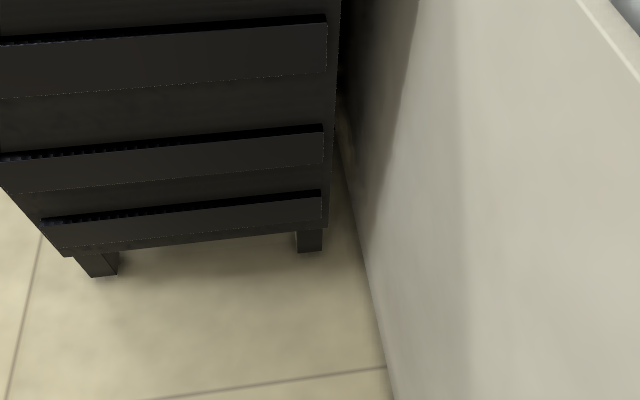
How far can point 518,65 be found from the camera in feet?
1.196

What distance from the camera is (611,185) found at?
0.913 ft

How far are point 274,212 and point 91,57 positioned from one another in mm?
441

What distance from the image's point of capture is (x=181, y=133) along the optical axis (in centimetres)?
75.2

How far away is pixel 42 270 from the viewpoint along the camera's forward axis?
111.2 cm

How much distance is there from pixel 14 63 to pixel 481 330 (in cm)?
62.7

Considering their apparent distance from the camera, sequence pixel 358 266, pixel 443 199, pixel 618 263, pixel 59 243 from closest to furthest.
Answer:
pixel 618 263, pixel 443 199, pixel 59 243, pixel 358 266

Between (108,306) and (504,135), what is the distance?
95.9 cm

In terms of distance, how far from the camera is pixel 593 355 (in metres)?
0.312

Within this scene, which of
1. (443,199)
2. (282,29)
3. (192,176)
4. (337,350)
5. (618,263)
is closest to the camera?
(618,263)

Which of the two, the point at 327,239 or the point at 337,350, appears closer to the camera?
the point at 337,350

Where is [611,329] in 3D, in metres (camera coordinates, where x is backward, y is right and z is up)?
(-0.292, 0.178, -0.079)

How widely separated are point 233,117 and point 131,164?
0.184 m

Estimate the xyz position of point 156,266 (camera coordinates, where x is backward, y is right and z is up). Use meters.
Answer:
(-1.123, -0.384, -0.156)

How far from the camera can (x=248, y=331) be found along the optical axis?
1.037 metres

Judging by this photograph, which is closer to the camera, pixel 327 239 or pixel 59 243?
pixel 59 243

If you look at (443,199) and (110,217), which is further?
(110,217)

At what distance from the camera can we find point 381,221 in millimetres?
901

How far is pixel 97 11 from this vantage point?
0.569m

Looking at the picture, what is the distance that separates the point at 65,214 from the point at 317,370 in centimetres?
57.8

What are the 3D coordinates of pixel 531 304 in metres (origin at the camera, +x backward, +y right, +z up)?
(-0.384, 0.170, -0.084)

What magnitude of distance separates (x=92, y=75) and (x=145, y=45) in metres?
0.087

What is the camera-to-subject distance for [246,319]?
1.052 meters
